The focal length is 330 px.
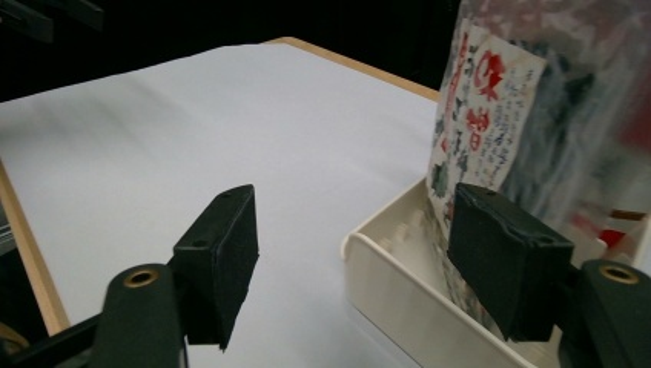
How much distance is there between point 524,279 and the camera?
0.231 feet

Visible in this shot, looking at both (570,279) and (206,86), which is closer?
(570,279)

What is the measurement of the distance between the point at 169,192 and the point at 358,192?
0.198 metres

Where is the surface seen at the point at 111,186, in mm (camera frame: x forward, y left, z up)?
(352, 227, -3)

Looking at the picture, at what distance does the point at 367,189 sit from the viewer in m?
0.358

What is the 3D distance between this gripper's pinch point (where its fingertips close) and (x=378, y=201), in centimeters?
23.6

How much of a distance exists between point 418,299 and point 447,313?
17 mm

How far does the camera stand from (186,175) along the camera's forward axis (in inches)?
14.52

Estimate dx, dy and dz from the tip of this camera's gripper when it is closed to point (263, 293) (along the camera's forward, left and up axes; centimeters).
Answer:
(15.0, 5.7, -8.0)

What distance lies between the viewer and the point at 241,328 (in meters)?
0.241

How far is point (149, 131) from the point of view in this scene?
1.415 ft

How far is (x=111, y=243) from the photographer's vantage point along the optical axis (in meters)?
0.297

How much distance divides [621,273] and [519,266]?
17mm

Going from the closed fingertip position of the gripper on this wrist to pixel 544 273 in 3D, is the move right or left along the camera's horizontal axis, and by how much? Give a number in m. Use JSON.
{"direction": "right", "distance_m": 0.037}

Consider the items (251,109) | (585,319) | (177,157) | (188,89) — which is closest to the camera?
(585,319)

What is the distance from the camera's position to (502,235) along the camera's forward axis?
0.077 meters

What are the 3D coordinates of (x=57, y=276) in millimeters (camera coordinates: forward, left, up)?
(271, 219, -76)

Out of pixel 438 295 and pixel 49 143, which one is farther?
pixel 49 143

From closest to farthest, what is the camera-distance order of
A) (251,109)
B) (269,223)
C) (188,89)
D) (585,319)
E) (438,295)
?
(585,319)
(438,295)
(269,223)
(251,109)
(188,89)

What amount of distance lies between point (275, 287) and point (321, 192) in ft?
0.389

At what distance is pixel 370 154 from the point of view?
40.6 cm

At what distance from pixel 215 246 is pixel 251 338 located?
19.5cm

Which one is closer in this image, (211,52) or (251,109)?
(251,109)

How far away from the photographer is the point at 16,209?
0.329 m

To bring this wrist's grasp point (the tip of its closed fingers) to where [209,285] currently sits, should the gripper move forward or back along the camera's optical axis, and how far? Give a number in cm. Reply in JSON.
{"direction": "back", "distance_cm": 4.3}

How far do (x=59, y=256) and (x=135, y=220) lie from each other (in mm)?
65

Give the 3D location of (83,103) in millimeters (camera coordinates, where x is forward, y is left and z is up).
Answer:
(481, 351, 117)
